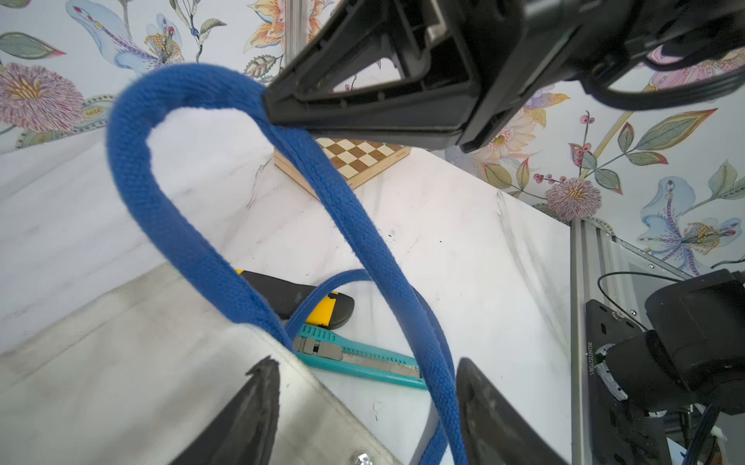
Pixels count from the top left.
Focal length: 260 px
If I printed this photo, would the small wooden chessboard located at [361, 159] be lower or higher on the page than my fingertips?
higher
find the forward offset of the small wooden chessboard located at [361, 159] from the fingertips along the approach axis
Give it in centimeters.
37.1
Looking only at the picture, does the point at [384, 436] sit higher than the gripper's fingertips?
no
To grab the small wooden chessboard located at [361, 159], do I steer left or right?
left
